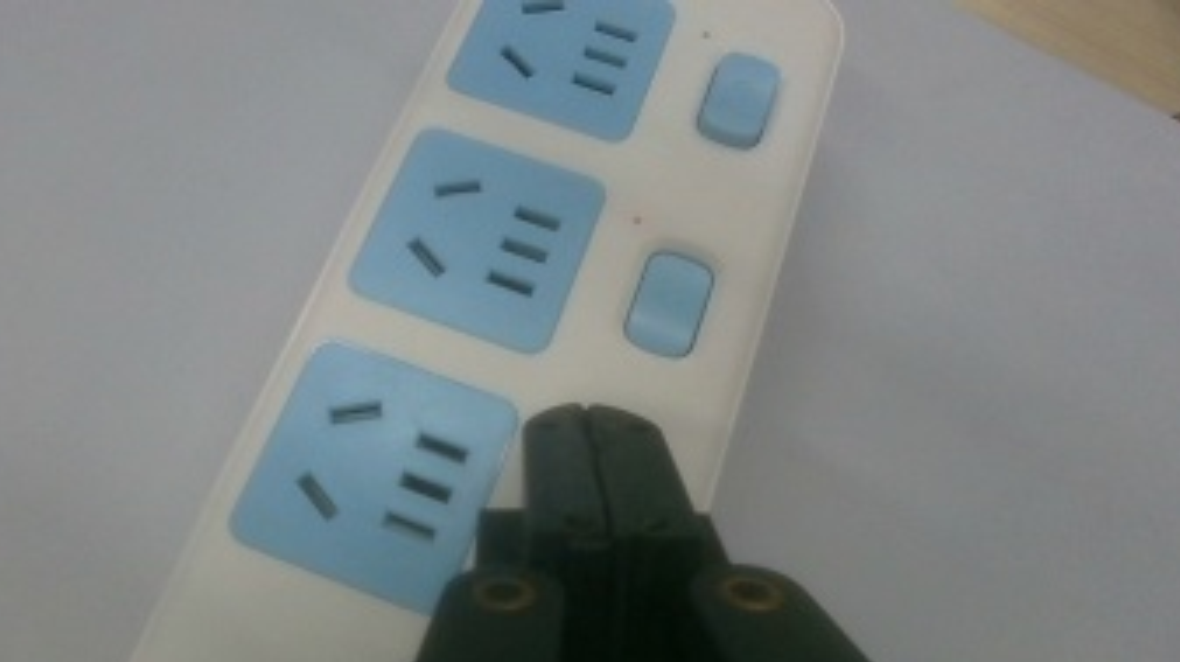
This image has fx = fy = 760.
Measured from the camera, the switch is 12.4cm away.
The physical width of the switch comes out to 1.1cm.
